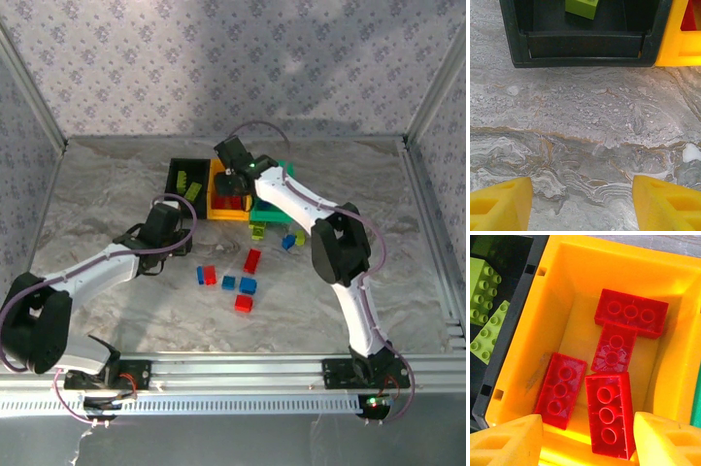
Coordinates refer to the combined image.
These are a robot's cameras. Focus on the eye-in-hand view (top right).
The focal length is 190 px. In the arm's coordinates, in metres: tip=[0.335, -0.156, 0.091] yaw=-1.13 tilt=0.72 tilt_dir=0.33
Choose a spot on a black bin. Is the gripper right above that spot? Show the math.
Black bin: pixel (586, 45)
Where the gripper would land: (573, 178)
Offset right in the picture ≈ 0.008 m
Offset up in the picture ≈ 0.104 m
Picture right, in the arm's axes = (cos(yaw), sin(yaw)) = (cos(-1.13), sin(-1.13)) = (0.427, -0.904)
Picture up, in the arm's axes = (-sin(yaw), cos(yaw)) = (0.904, 0.427)
Move = offset right × picture right + offset up × picture up = 0.008 × (0.427, -0.904) + 0.104 × (0.904, 0.427) = (0.097, 0.037) m
Goal = tip + move = (0.335, -0.156) + (0.097, 0.037) = (0.432, -0.119) m
Distance to move = √(0.097² + 0.037²) = 0.104 m
Lined up (within 0.02 m)? 0.104 ≥ 0.02, so no
